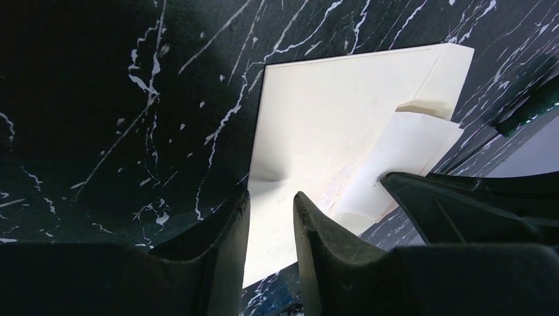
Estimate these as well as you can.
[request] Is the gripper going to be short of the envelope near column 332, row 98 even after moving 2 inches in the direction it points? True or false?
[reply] False
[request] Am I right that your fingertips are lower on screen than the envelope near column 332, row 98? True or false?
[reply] True
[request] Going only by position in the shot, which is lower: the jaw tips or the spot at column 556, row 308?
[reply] The spot at column 556, row 308
